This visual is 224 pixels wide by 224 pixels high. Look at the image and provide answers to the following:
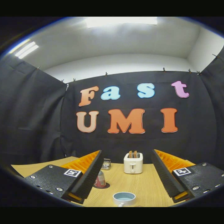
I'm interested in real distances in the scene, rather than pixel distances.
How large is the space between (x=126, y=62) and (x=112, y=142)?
134.3cm

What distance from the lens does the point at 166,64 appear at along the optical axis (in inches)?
49.30

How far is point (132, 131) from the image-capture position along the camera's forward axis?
0.976 m

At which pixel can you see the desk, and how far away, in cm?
(140, 186), 41.3 cm

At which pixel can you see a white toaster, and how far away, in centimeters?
(133,163), 59.4 centimeters

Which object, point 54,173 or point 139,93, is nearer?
point 54,173

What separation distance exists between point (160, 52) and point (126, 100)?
4.291 feet

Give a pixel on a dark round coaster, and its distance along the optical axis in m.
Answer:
[106,186], 0.454 m

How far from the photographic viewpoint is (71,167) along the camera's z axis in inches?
3.34

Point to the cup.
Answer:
[124,198]

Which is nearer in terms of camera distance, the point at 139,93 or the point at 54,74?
the point at 139,93

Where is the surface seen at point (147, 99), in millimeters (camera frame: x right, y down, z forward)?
(365, -150, 1004)

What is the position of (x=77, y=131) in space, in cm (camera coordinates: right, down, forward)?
(-44.6, 28.1, 124.8)

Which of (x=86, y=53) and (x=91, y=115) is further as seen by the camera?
(x=86, y=53)

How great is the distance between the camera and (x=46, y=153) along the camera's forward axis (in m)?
1.034

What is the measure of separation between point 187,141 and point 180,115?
1.009 ft

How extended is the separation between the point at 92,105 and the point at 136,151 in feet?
2.574

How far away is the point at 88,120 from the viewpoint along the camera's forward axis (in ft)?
4.003

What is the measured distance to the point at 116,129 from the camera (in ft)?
3.438

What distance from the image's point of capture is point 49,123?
1.227m

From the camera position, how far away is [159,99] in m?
0.957
